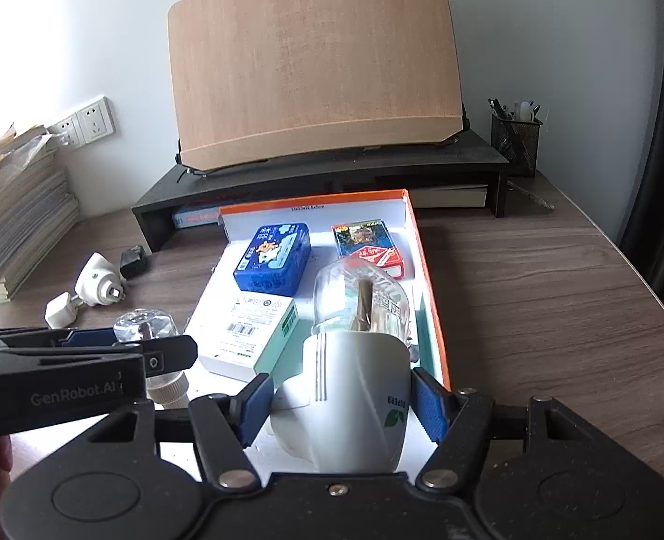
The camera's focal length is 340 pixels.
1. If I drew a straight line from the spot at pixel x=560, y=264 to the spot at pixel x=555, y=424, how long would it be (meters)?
0.321 m
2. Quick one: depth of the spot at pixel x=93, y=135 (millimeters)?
It's roughly 556 mm from the lens.
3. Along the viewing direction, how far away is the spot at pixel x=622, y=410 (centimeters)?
Close to 18.1 cm.
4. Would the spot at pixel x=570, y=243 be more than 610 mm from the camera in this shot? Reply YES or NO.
NO
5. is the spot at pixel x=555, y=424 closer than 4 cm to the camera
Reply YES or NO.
NO
